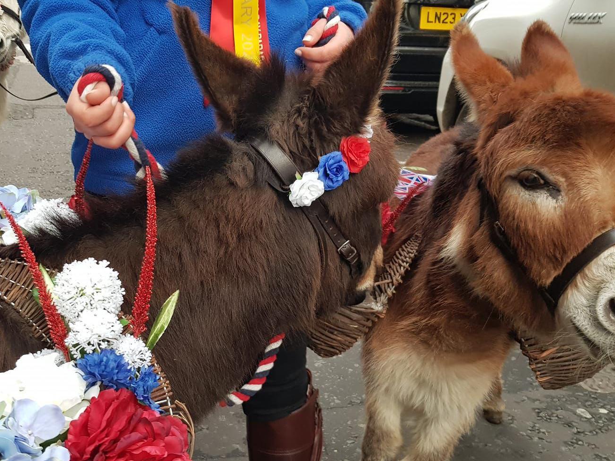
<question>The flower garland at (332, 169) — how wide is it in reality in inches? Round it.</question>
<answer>Around 2 inches, I'd say.</answer>
